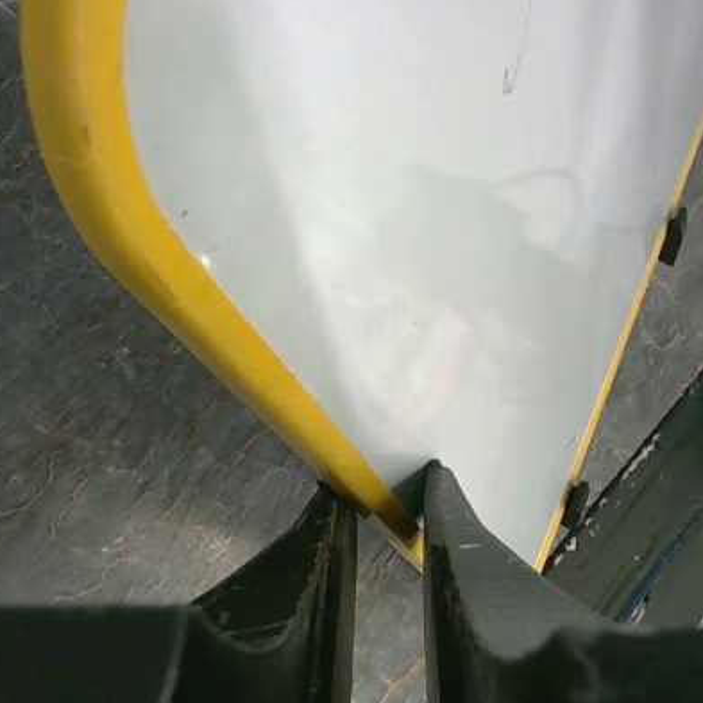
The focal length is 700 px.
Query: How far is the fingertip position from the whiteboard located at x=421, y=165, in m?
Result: 0.067 meters
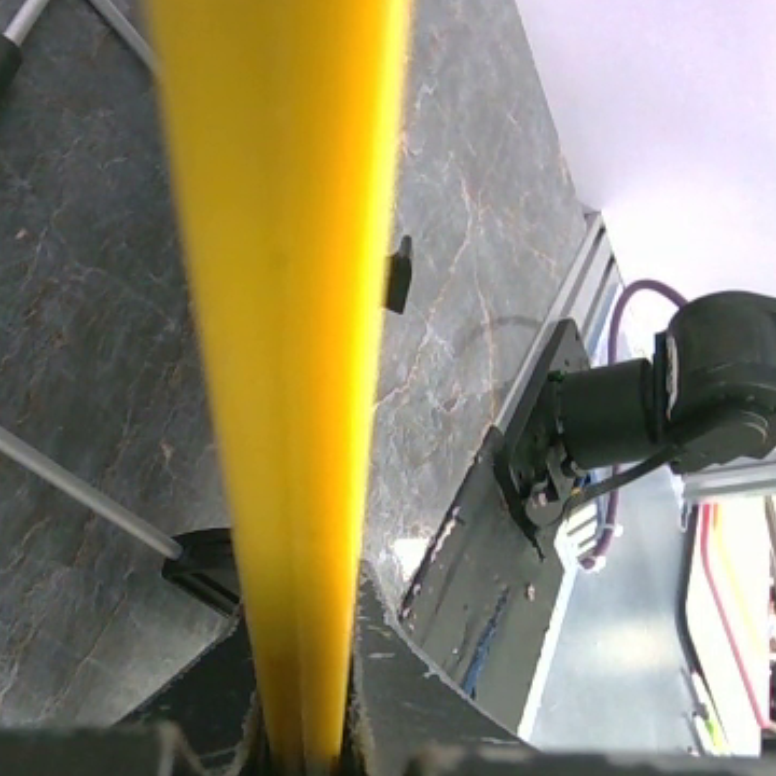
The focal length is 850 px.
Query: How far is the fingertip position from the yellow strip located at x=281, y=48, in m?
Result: 0.120 meters
